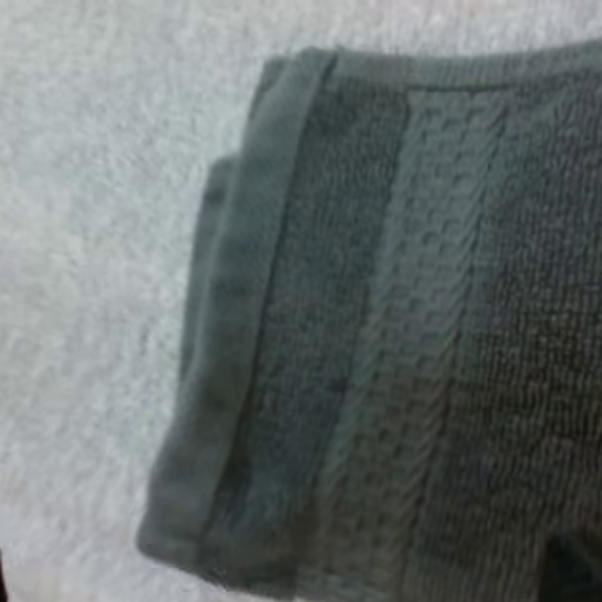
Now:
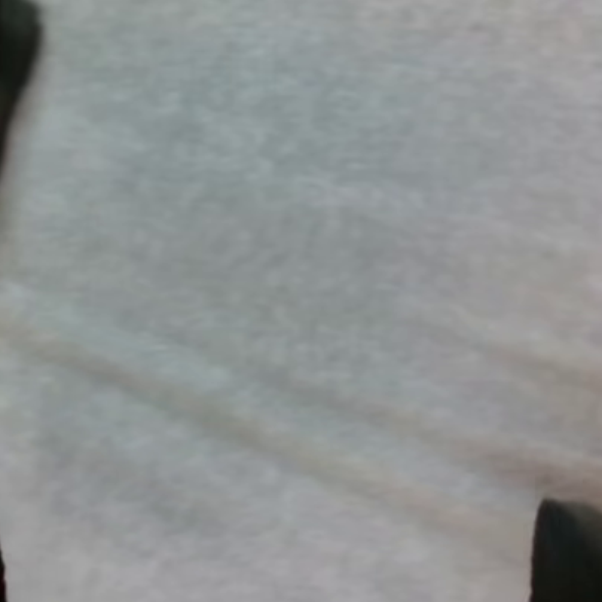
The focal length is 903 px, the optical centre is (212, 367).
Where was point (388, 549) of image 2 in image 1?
out of view
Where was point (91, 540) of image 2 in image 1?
out of view
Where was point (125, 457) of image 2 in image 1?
out of view
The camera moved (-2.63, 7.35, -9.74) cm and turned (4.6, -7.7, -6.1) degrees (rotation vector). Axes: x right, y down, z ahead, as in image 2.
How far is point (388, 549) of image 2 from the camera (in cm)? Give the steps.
In image 1: out of view, so can't triangulate
Estimated depth ~ 37.0 cm
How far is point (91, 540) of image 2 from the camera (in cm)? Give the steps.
In image 1: out of view, so can't triangulate
Estimated depth ~ 44.6 cm
